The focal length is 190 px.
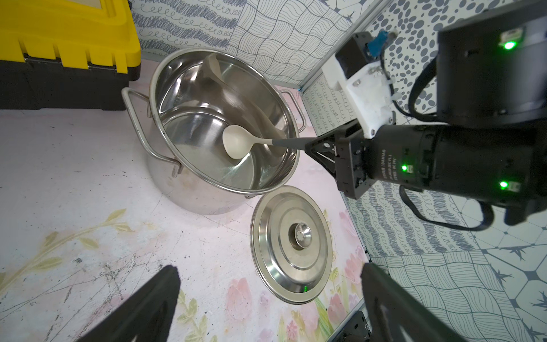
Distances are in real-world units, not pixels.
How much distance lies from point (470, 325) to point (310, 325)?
45.8 centimetres

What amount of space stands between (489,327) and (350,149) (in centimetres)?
69.0

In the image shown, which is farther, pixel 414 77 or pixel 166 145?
pixel 414 77

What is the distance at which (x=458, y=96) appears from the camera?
0.129m

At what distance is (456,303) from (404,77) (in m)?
0.618

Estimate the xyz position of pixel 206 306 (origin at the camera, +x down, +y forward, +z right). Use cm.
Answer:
(23.1, 33.9, -11.2)

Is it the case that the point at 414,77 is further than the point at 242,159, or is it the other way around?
the point at 414,77

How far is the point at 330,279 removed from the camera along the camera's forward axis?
51.5 centimetres

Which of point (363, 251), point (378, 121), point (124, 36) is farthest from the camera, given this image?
point (363, 251)

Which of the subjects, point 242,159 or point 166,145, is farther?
point 242,159

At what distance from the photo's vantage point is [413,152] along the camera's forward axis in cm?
16.7

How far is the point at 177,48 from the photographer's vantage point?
50.2cm

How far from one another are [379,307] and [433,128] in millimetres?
151

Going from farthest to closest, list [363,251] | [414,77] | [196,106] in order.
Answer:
[363,251], [414,77], [196,106]

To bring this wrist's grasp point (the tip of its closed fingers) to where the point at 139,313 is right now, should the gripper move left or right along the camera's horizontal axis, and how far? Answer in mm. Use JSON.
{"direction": "left", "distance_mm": 46}

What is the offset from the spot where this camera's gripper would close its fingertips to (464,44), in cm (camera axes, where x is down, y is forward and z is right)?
(-12.0, 2.1, 11.9)

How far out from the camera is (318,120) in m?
0.829

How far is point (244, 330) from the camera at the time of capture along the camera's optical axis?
356 millimetres

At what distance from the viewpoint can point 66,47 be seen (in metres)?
0.232

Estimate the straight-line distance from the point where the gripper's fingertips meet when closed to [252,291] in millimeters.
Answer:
354

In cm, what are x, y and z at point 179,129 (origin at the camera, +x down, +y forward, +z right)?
(-7.9, 43.2, -20.2)

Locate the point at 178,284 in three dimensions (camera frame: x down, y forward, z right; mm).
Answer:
(56, 97, -46)

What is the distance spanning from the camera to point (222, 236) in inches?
15.76

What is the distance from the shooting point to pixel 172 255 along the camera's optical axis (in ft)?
1.114

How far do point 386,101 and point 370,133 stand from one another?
32 mm

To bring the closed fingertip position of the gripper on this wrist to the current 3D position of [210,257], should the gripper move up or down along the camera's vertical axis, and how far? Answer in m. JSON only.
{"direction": "down", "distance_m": 0.114}

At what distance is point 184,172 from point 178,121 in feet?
0.737
